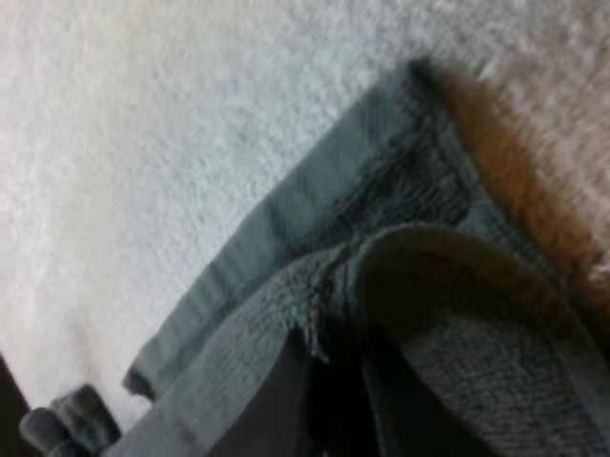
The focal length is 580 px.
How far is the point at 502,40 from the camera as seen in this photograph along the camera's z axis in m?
0.138

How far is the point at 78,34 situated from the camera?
28.2 cm

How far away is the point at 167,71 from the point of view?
242 mm

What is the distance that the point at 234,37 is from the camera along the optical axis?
0.675 ft

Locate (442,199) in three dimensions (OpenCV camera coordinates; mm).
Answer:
(37, -11, 166)

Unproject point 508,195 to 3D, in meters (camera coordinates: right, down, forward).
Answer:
(0.051, -0.011, 0.152)

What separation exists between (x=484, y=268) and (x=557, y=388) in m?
0.039

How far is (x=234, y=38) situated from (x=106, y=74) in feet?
0.328

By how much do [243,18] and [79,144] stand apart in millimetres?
161

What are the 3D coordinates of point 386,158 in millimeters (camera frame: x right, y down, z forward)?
(22, -23, 171)

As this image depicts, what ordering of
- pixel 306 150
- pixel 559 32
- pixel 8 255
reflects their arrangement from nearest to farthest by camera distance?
pixel 559 32 → pixel 306 150 → pixel 8 255

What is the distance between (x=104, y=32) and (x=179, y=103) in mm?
57

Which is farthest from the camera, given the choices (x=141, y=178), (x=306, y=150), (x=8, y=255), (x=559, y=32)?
(x=8, y=255)

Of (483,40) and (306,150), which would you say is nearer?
(483,40)

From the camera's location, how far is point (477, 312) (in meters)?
0.153

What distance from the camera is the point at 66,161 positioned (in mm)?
339

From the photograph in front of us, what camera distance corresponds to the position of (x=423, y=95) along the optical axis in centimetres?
15.9

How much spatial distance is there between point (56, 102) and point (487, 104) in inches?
10.12

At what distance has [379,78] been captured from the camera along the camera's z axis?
167 millimetres

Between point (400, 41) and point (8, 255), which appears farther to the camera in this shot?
point (8, 255)

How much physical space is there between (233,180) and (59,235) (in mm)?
203

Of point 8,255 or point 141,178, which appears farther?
point 8,255

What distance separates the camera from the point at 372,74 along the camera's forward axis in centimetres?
16.9
